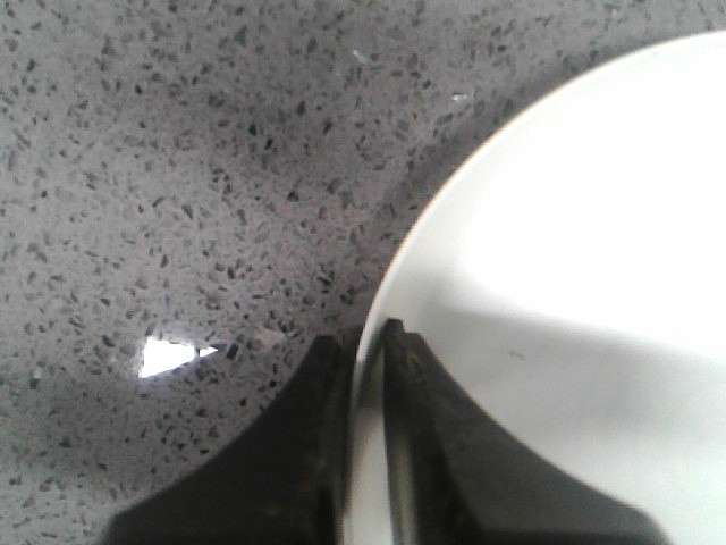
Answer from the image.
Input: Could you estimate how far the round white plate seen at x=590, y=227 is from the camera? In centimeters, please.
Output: Roughly 13.2 centimeters.
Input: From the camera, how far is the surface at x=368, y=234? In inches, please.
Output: Roughly 5.0 inches.
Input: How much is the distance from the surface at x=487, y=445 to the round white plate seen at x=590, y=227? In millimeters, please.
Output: Roughly 74 millimeters.
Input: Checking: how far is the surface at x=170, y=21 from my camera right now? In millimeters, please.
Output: Roughly 125 millimeters.
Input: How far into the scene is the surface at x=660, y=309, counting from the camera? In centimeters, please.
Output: Roughly 13.6 centimeters.
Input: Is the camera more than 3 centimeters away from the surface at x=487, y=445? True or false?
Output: True.
